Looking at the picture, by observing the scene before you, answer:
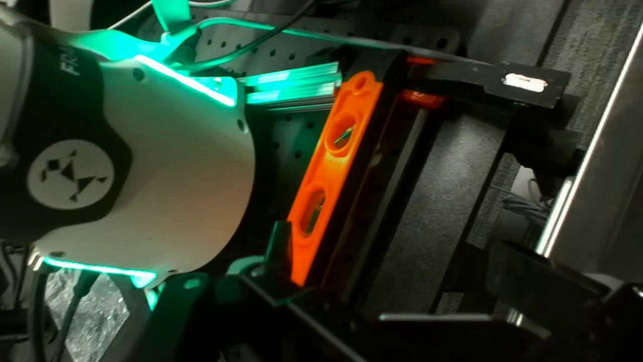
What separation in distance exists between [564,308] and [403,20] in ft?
0.784

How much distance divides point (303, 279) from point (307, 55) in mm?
179

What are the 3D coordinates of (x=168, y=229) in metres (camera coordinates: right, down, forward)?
(-0.099, 0.029, 0.236)

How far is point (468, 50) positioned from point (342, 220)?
0.139 metres

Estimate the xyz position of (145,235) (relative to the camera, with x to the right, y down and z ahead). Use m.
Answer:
(-0.110, 0.033, 0.230)

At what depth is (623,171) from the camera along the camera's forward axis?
0.618ft

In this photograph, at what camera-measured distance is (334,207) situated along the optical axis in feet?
0.736

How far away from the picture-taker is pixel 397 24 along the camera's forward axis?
0.868 feet

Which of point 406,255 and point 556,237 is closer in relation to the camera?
point 556,237

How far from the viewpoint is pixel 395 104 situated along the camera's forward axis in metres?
0.234

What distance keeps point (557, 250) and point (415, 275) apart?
0.078 metres

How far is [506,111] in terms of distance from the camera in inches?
7.77

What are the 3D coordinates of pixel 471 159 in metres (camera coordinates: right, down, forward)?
(0.091, -0.014, 0.227)

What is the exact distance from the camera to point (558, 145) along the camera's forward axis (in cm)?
22.7

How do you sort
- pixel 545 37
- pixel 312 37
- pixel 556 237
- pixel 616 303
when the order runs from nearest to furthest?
pixel 616 303, pixel 556 237, pixel 545 37, pixel 312 37

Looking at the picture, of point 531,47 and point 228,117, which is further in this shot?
point 228,117

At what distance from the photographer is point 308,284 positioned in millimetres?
229

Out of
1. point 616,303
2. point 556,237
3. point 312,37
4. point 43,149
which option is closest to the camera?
point 616,303

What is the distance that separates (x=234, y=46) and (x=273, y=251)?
30.1cm

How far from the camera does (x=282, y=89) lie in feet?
0.916

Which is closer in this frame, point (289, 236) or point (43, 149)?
point (289, 236)

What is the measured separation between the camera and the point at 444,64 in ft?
0.686

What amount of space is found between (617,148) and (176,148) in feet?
0.796
